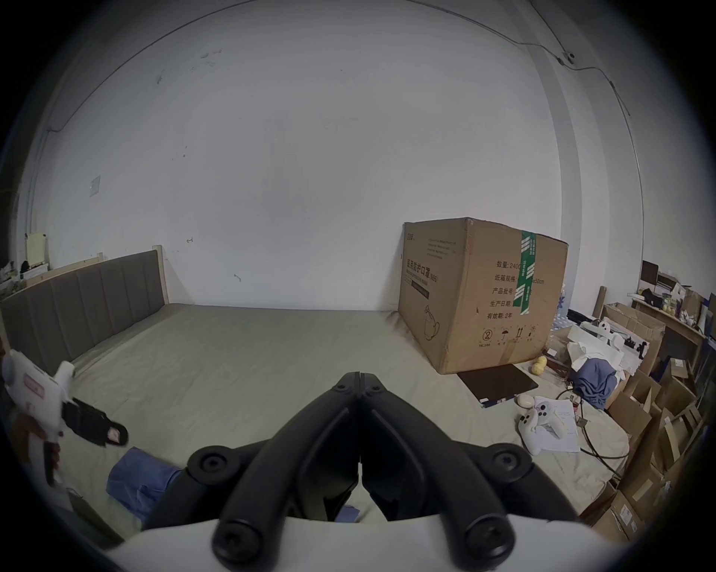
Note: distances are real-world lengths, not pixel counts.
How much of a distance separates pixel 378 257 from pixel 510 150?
1199 mm

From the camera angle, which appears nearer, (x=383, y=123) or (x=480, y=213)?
(x=383, y=123)

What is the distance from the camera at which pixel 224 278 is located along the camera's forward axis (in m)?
1.071

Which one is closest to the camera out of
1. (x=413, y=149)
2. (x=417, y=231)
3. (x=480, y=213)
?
(x=417, y=231)

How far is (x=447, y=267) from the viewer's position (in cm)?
63.0

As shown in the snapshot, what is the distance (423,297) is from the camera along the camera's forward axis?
0.822m

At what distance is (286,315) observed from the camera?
40.37 inches

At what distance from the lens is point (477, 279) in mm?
546

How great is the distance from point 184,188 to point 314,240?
0.903 metres

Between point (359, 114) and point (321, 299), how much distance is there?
106.0 centimetres

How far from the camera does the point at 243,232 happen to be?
1.021 metres

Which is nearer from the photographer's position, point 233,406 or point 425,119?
point 233,406

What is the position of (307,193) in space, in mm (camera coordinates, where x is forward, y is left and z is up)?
(1006, 258, 477)

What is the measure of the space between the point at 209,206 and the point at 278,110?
668 mm

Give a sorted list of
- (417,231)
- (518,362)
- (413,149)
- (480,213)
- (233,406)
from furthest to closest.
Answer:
(480,213)
(413,149)
(417,231)
(518,362)
(233,406)

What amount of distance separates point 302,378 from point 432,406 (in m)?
0.375

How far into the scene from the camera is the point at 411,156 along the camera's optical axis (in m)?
0.991

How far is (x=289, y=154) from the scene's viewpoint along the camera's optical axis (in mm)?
938

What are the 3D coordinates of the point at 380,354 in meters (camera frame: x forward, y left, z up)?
(0.735, -0.083, -0.244)

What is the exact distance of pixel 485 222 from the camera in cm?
51.0

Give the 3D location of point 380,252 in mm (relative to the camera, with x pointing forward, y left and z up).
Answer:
(1122, -125, 182)

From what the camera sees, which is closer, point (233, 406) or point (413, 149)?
point (233, 406)

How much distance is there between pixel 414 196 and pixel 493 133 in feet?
2.548
